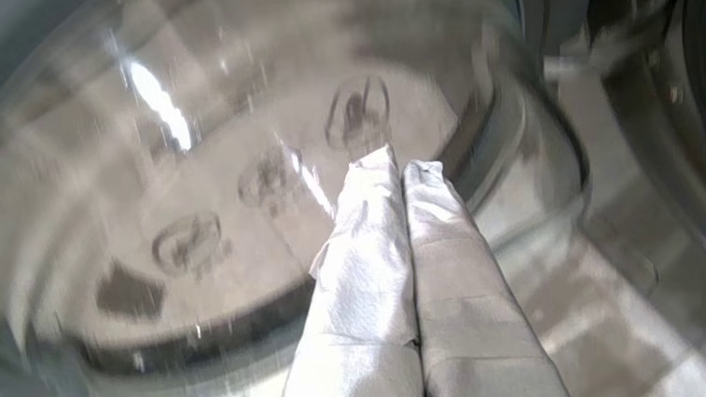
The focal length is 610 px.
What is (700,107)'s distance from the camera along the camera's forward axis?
49.2cm

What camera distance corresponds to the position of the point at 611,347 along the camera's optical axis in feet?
2.717

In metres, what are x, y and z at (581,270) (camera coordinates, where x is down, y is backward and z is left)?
(0.105, -0.876, -0.327)

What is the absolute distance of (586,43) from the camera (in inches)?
18.23

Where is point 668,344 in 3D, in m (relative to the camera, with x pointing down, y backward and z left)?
(0.195, -0.809, -0.419)

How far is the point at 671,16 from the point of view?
445mm

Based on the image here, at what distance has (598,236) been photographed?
2.726 ft

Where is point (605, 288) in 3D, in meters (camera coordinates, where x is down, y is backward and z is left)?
(0.127, -0.857, -0.355)

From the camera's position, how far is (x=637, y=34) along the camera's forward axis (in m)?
0.452

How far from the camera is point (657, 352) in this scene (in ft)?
2.651

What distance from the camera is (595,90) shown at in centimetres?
55.2

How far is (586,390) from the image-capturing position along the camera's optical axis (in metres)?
0.819
